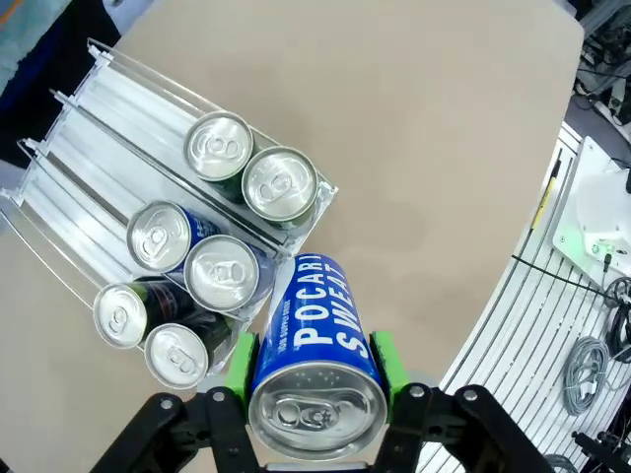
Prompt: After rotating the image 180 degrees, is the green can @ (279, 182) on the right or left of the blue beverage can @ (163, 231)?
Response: left

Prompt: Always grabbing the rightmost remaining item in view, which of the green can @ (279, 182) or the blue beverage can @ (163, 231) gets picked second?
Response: the blue beverage can

